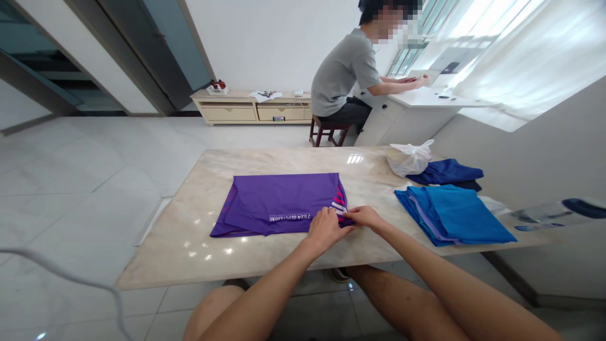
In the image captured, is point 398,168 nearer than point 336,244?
No

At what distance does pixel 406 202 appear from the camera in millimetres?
577

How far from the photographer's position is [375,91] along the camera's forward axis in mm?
882

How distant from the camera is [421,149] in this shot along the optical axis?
639 millimetres

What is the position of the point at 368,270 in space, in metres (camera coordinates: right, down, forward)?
(0.223, 0.433, 0.484)

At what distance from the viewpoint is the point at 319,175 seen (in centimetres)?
66.4

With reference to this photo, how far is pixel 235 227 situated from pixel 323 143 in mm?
1619

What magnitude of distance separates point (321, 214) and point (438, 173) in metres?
0.604

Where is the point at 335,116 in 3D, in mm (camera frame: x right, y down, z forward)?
(278, -581, 1183)

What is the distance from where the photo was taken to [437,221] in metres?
0.478

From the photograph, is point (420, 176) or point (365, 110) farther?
point (365, 110)

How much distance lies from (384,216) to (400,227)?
6.1cm

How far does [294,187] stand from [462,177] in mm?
706

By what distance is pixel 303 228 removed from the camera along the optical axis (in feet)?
1.579

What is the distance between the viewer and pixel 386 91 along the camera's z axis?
88.0 cm

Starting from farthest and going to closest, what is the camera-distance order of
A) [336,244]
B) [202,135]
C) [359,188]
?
1. [202,135]
2. [359,188]
3. [336,244]

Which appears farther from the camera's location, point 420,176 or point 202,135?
point 202,135

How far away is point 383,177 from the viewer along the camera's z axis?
2.267 feet

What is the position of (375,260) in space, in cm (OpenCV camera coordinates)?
(21.7, 34.4, 42.8)

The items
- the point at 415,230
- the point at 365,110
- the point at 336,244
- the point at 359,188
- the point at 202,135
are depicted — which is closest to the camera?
the point at 336,244

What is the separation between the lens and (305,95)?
174.5 centimetres

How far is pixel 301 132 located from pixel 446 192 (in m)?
1.609

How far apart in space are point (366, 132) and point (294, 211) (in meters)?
1.116
